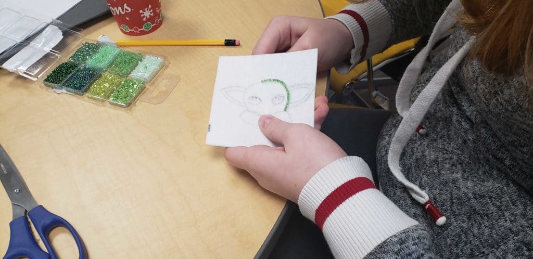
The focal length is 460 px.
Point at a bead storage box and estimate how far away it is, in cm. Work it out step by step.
Position in the image: (105, 73)
Edges: (46, 75), (167, 65)
Apparent size = √((167 - 46)² + (75 - 65)²) = 121 px
Actual size ≈ 12.6 cm
Depth = focal length · actual size / apparent size = 460 · 12.6 / 121 = 47.9 cm
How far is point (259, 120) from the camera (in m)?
0.414
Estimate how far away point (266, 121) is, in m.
0.409
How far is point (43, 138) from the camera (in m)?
0.429
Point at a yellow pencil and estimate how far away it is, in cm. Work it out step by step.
Position in the image: (179, 43)
Edges: (116, 42), (240, 42)
Apparent size = 240 - 116 = 124 px
Actual size ≈ 13.5 cm
Depth = focal length · actual size / apparent size = 460 · 13.5 / 124 = 50.1 cm
